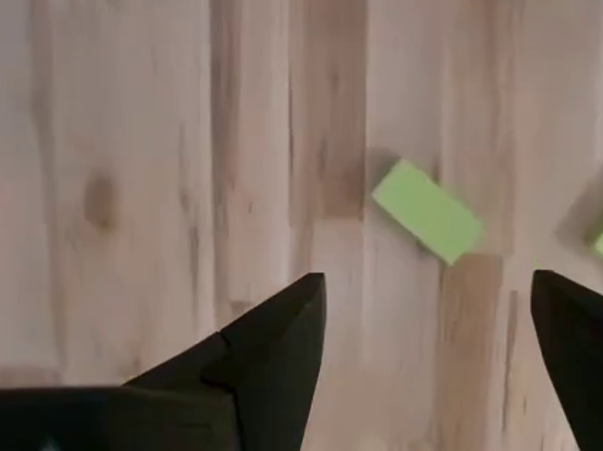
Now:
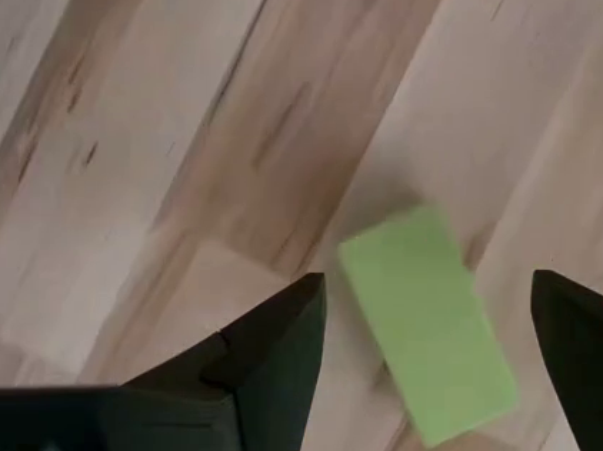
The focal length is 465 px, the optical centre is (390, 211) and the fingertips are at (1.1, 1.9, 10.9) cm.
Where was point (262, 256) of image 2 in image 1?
[342, 216]
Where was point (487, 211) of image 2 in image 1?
[434, 152]
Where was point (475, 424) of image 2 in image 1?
[466, 248]
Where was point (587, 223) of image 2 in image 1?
[485, 136]
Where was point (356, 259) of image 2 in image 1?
[383, 197]
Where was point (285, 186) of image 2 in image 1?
[337, 181]
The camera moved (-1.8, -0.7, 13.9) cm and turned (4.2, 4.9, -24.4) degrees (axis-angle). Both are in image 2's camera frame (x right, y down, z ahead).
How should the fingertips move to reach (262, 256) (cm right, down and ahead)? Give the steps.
In image 1: (342, 216)
Lens distortion: small
Corrected for the turn = (342, 216) rotated by (-4.2, -4.9, 24.4) degrees = (297, 220)
Shift in y = 220 − 256 = -36 px
Pixels from centre = 220 − 211 = 9 px
Depth = (focal length × move down − pixels from centre × move ahead) / shift = (465 × (-0.7) − 9 × 13.9) / (-36) = (-325.5 − 125.1) / (-36) = -450.6 / (-36) = 12.5 cm
Right of the camera = (x − centre x) × depth / focal length = (262 − 390) × 12.5 / 465 = -3.4 cm
Down from the camera = (y − centre y) × depth / focal length = (256 − 211) × 12.5 / 465 = 1.2 cm
Offset = (right, down, depth) − fingertips = (-3.4, 1.2, 12.5) − (1.1, 1.9, 10.9) = (-4.5, -0.7, 1.6) cm
If I closed now, would that point be between the fingertips? no
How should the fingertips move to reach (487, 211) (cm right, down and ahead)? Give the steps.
In image 1: (434, 152)
Lens distortion: small
Corrected for the turn = (434, 152) rotated by (-4.2, -4.9, 24.4) degrees = (408, 200)
Shift in x = 408 − 487 = -79 px
Pixels from centre = 408 − 390 = 18 px
Depth = (focal length × move right − pixels from centre × move ahead) / shift = (465 × (-1.8) − 18 × 13.9) / (-79) = (-837 − 250.2) / (-79) = -1087.2 / (-79) = 13.8 cm
Right of the camera = (x − centre x) × depth / focal length = (487 − 390) × 13.8 / 465 = 2.9 cm
Down from the camera = (y − centre y) × depth / focal length = (211 − 211) × 13.8 / 465 = 0.0 cm
Offset = (right, down, depth) − fingertips = (2.9, 0.0, 13.8) − (1.1, 1.9, 10.9) = (1.8, -1.9, 2.9) cm
If I closed now, would that point be between the fingertips? no
